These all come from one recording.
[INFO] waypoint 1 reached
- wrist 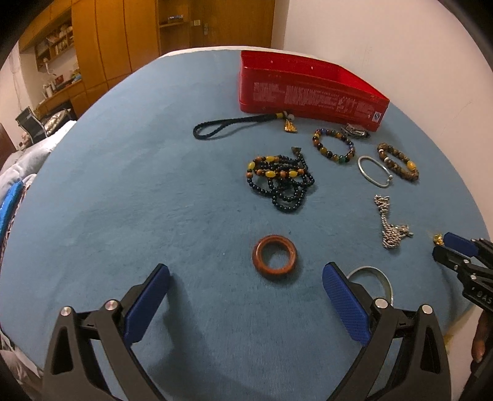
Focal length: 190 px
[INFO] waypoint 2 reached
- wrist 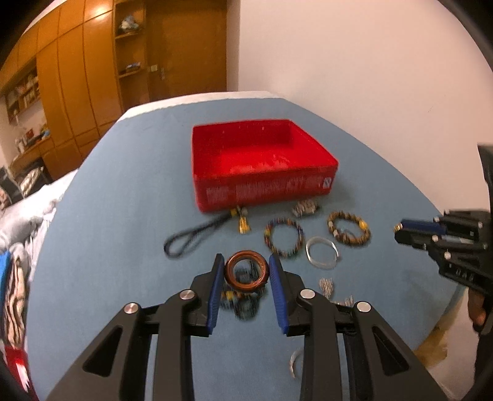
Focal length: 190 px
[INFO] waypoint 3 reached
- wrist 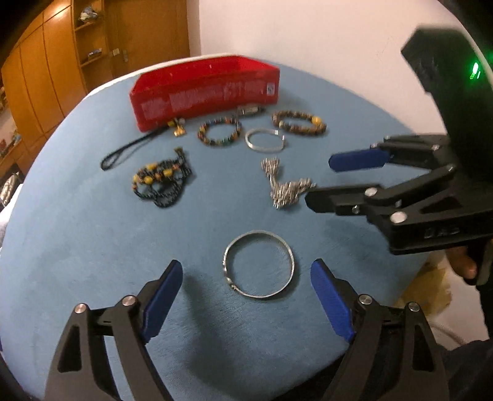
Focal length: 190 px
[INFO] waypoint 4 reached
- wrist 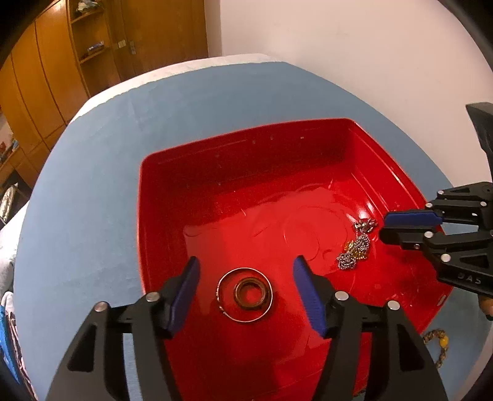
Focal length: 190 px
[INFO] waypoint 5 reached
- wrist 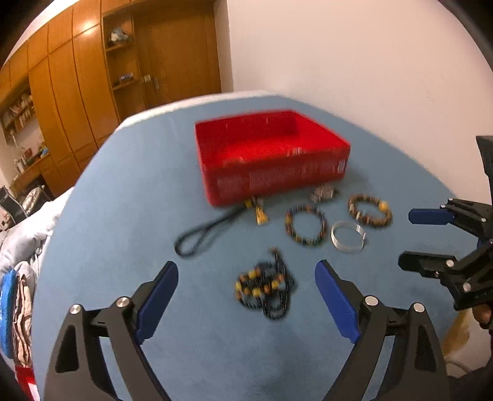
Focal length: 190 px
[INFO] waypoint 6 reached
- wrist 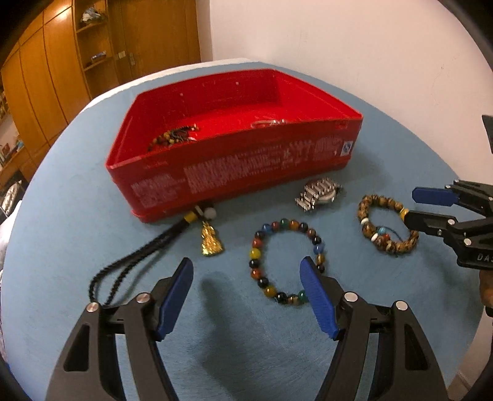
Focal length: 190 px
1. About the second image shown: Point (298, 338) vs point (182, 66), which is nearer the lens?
Point (298, 338).
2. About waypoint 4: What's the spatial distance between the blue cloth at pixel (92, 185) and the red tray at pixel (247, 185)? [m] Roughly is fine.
Roughly 0.25 m.
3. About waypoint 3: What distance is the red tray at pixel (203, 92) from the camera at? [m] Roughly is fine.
Roughly 0.24 m.
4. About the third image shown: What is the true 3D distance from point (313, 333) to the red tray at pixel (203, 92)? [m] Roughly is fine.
Roughly 0.31 m.
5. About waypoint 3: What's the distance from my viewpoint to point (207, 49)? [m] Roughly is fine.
Roughly 1.36 m.
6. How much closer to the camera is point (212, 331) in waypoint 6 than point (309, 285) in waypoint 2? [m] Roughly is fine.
0.11 m.
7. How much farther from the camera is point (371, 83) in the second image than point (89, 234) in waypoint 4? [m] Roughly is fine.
0.28 m.
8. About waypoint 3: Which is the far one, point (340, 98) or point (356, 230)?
Point (340, 98).
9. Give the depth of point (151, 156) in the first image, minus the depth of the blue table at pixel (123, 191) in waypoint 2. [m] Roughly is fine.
-0.16 m.
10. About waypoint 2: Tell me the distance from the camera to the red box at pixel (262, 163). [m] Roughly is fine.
Roughly 0.41 m.
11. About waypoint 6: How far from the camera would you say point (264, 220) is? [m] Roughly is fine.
Roughly 0.16 m.
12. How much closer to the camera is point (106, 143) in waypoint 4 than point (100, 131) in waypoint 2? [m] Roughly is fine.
1.28 m.
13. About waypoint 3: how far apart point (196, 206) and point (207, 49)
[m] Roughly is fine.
Roughly 2.04 m.
